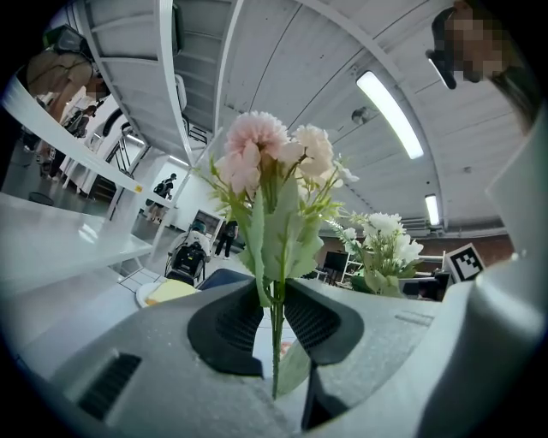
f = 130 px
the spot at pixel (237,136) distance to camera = 0.11 m
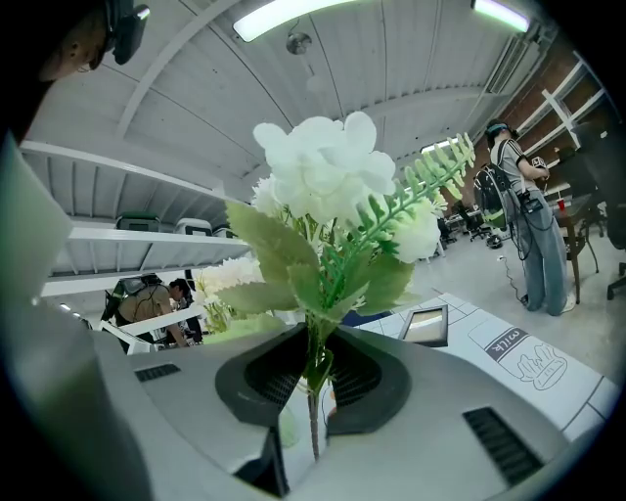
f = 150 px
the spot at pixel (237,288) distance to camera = 0.10 m
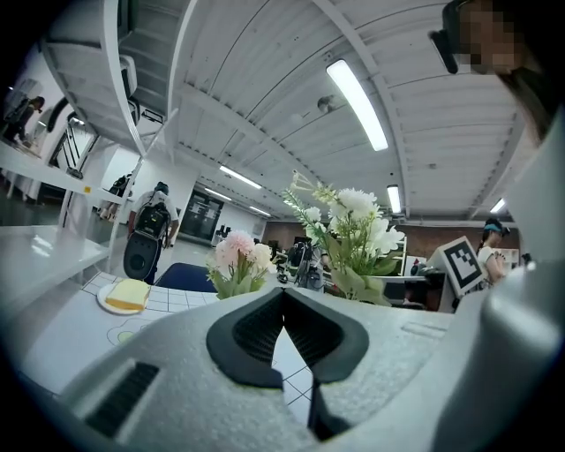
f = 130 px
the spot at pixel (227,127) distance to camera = 2.17 m
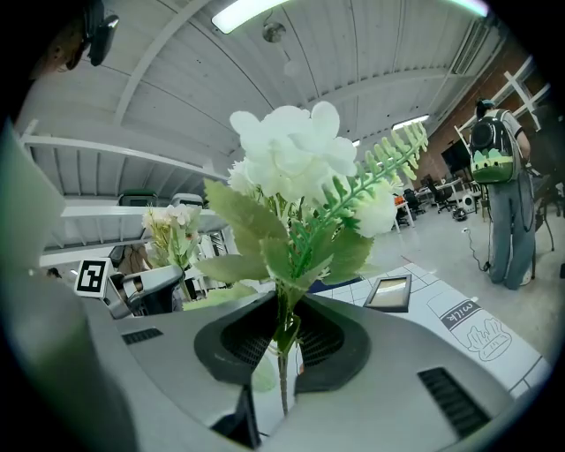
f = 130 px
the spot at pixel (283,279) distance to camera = 0.09 m
